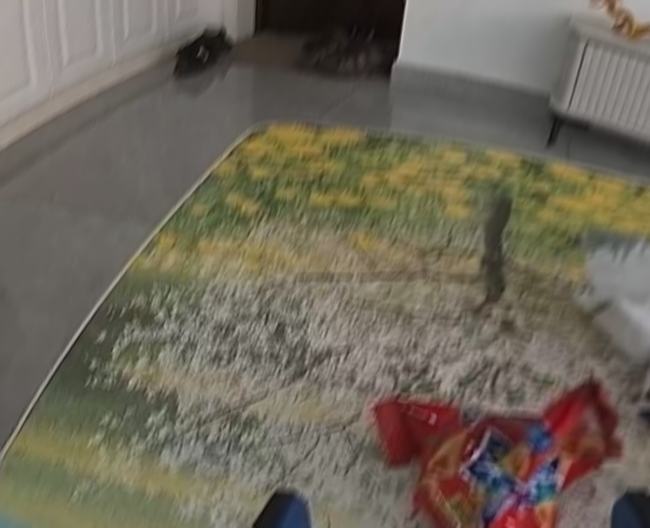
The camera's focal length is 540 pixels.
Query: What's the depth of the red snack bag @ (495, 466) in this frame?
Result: Estimated at 14.6 cm.
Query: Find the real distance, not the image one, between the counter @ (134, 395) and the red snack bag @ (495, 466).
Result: 15.9 cm or so.
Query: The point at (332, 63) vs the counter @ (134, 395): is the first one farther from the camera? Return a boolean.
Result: True
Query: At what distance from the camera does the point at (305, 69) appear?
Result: The camera is 216.7 cm from the point at (305, 69).
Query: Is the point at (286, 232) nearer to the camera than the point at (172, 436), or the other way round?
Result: It looks like the point at (172, 436) is nearer.
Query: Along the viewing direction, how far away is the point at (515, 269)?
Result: Around 29.9 cm.
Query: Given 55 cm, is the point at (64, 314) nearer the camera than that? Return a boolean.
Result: False
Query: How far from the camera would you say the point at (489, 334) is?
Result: 25.4 cm or so.
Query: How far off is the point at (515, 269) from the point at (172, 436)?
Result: 20.7 cm
